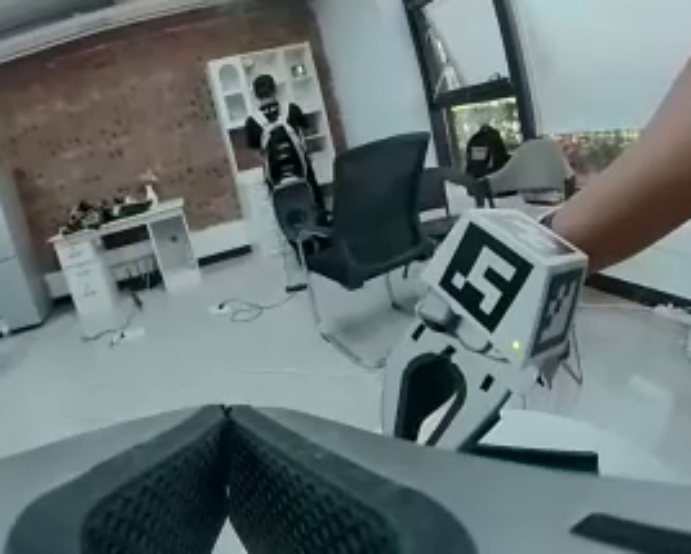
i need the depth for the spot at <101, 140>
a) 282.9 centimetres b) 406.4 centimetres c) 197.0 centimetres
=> b
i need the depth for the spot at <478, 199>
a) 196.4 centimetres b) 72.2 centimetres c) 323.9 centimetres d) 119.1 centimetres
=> c
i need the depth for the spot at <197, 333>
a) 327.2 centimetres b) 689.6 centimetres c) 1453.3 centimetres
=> a
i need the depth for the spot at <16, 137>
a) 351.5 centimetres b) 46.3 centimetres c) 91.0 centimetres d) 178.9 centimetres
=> a
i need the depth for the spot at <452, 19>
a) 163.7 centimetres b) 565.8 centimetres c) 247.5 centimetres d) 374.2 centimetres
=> d
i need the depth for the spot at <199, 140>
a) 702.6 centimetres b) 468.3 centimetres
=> b
